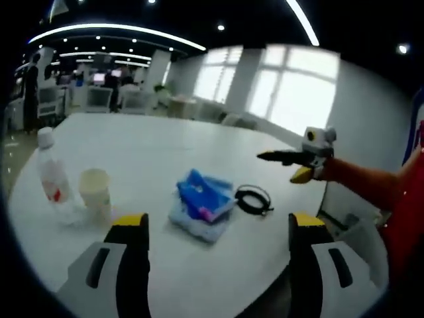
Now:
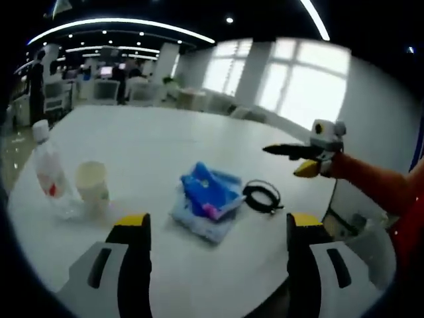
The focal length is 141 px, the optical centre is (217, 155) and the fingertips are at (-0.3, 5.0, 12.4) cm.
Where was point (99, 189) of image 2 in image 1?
[102, 195]
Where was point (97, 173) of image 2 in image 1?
[99, 180]
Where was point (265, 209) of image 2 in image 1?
[257, 211]
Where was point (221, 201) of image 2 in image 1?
[215, 205]
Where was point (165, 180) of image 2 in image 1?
[160, 186]
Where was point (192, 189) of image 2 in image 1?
[187, 194]
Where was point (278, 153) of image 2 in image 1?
[271, 159]
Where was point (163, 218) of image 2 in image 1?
[163, 220]
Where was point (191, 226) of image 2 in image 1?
[189, 228]
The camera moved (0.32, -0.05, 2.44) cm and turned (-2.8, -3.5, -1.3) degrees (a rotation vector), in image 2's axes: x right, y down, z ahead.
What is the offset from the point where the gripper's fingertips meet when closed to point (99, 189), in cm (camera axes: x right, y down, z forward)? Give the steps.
In image 1: (102, 195)
Lens distortion: too large to triangulate
Depth by eye ~ 15.4 cm
Right of the camera ~ -18.2 cm
Down from the camera ~ 5.2 cm
Offset = (right, down, depth) - fingertips = (-18.2, 5.2, 15.4) - (-0.3, 5.0, 12.4) = (-17.9, 0.2, 3.0) cm
If I closed now, would that point be between the fingertips? no
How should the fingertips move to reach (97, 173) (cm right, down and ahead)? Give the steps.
In image 1: (99, 180)
Lens distortion: too large to triangulate
Depth by eye ~ 16.8 cm
Right of the camera ~ -20.0 cm
Down from the camera ~ 3.0 cm
Offset = (right, down, depth) - fingertips = (-20.0, 3.0, 16.8) - (-0.3, 5.0, 12.4) = (-19.7, -2.0, 4.4) cm
If I closed now, would that point be between the fingertips? no
